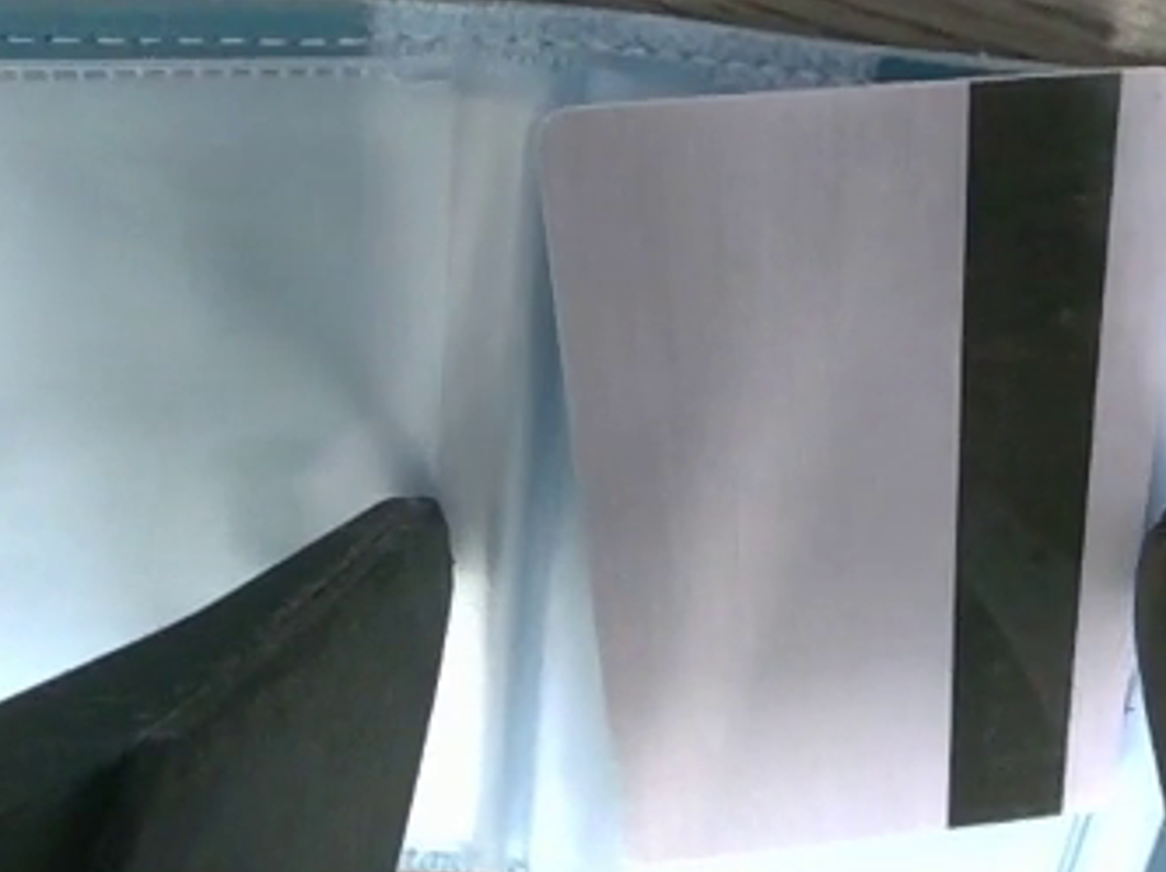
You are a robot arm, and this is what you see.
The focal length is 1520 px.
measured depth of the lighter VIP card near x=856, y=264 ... 13 centimeters
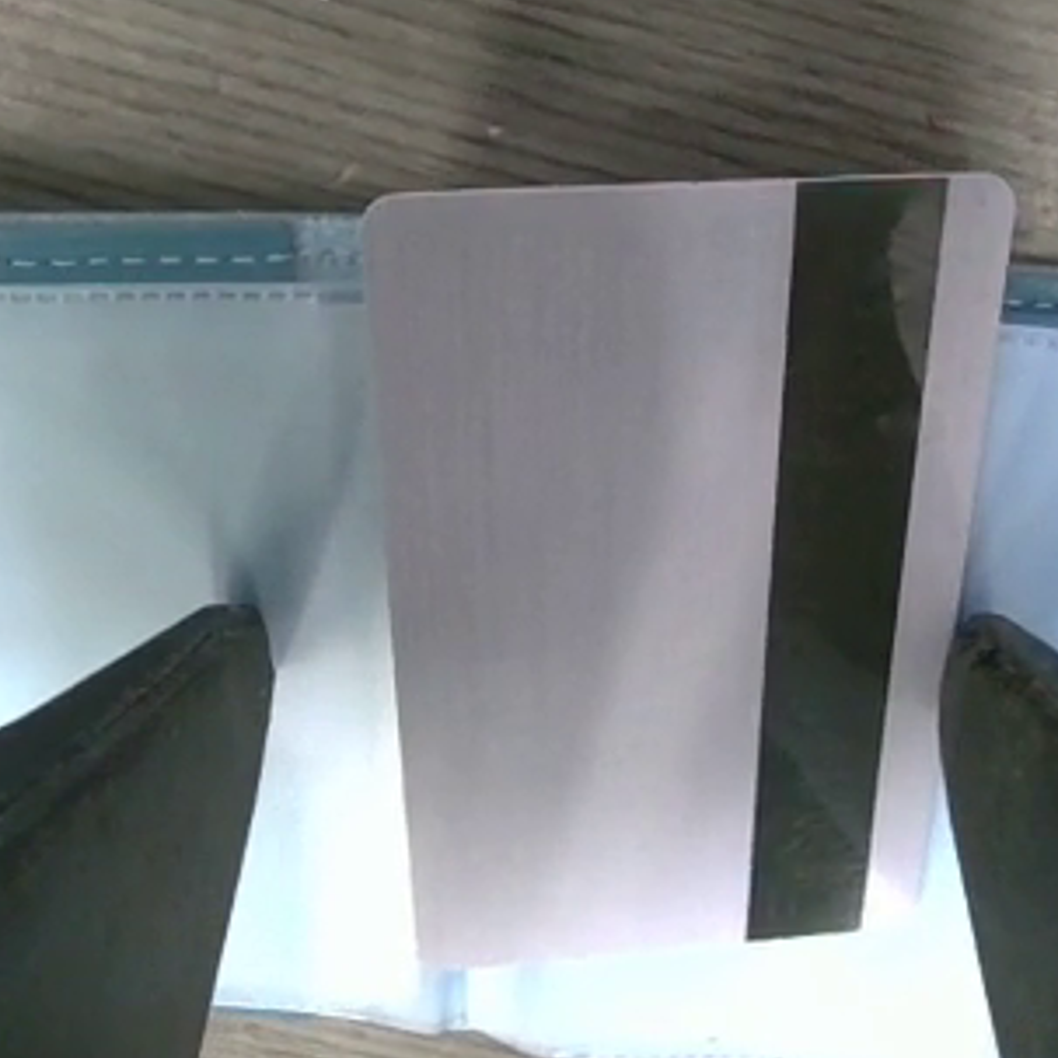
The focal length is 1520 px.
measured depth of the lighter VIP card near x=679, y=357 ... 13 centimeters
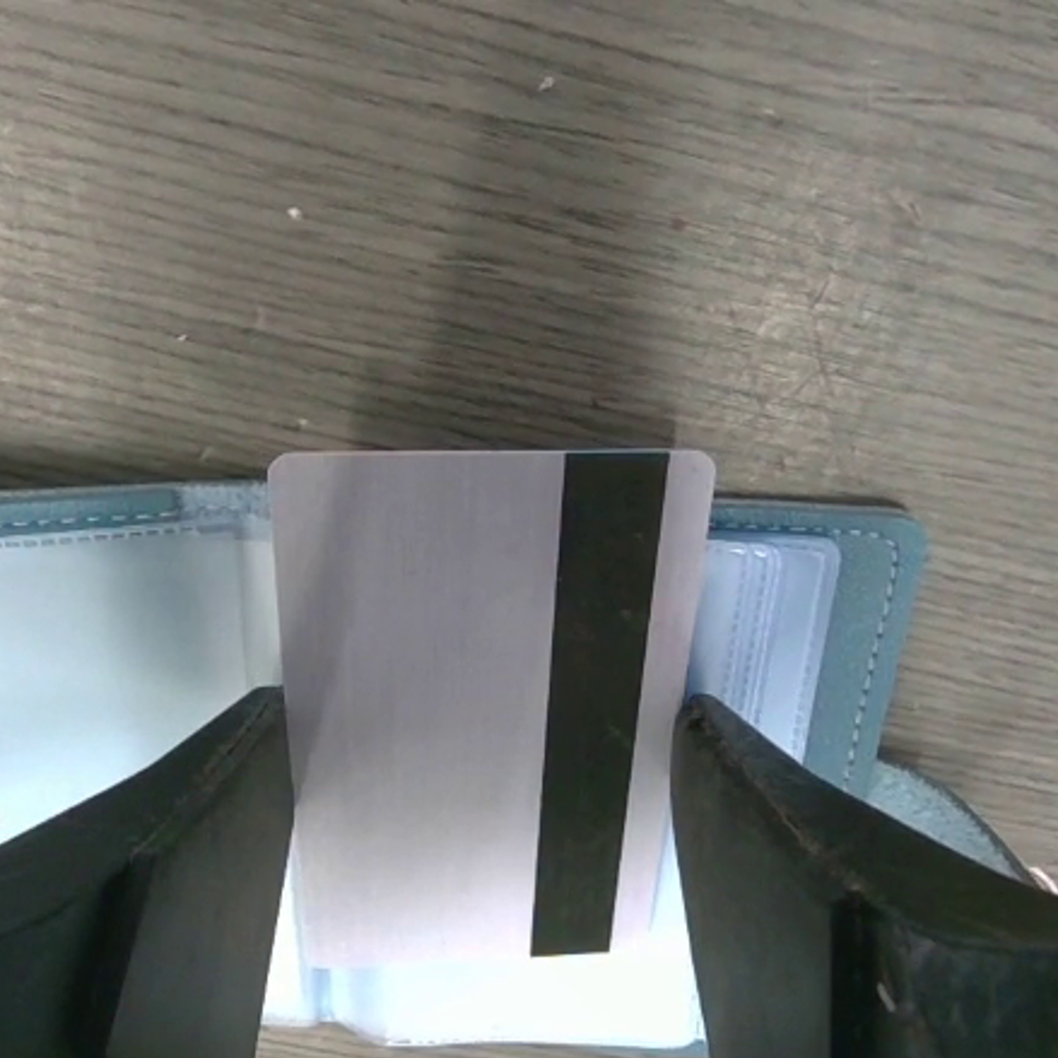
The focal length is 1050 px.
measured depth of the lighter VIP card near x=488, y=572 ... 13 centimeters
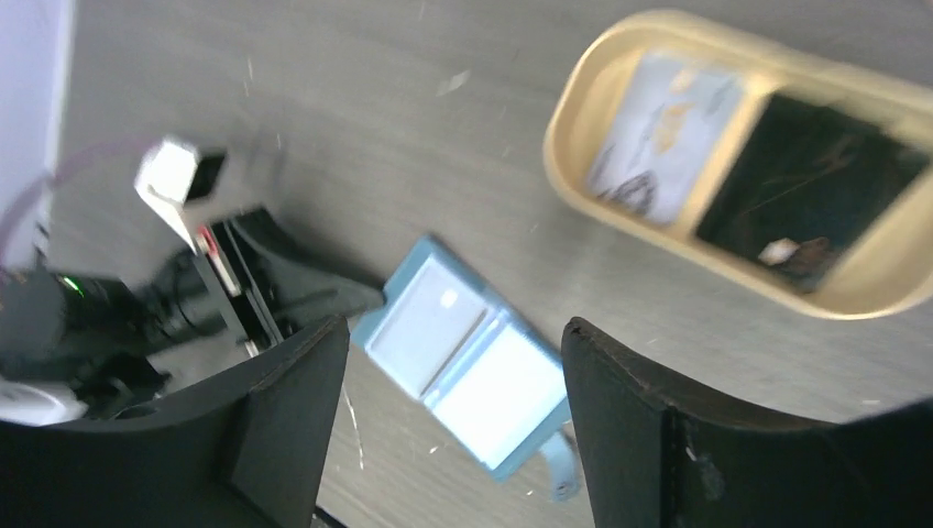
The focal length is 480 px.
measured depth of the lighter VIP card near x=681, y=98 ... 26 centimeters
